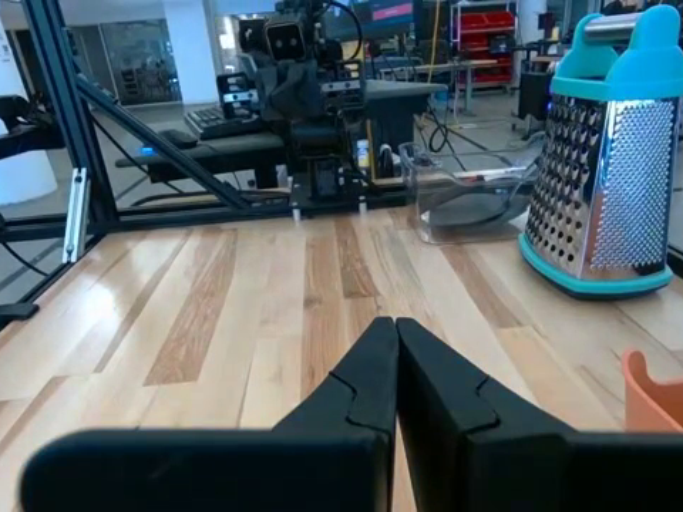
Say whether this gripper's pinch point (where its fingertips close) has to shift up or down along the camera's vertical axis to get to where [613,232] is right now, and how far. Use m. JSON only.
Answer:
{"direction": "up", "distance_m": 0.041}

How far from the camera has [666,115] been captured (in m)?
0.39

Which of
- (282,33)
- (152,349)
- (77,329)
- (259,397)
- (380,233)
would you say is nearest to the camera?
(259,397)

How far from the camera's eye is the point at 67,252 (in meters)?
0.66

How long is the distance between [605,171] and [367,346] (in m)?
0.41

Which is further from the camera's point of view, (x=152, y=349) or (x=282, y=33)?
(x=282, y=33)

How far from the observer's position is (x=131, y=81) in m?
4.57

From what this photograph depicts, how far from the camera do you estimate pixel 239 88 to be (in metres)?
0.58

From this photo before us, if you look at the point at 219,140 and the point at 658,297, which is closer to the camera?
the point at 658,297

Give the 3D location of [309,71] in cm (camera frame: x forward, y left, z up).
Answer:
(53.7, 3.7, 21.3)

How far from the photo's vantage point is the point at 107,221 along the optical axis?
745 mm

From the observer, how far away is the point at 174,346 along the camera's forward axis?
439 millimetres

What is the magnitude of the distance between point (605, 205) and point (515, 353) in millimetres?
162

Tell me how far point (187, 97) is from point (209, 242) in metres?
4.43

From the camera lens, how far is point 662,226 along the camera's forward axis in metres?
0.42

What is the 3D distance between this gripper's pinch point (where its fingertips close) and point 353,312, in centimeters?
36.4

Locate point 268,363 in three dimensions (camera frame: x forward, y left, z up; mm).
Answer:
(403, 63, -94)

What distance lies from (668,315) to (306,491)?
1.620ft

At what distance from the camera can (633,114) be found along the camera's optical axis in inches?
15.17

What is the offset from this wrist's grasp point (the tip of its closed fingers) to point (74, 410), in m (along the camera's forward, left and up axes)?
(0.258, 0.224, -0.103)

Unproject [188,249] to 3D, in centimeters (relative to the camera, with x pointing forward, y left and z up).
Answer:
(66.2, 21.7, 0.9)

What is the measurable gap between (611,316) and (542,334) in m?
0.08

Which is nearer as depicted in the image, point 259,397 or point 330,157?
point 259,397

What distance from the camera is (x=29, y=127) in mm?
849

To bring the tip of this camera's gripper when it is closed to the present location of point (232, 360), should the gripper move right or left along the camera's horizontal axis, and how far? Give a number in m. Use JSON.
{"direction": "left", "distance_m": 0.110}

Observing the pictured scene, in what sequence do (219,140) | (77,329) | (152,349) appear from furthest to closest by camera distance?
(219,140) → (77,329) → (152,349)

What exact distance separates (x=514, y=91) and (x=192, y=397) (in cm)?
608.9
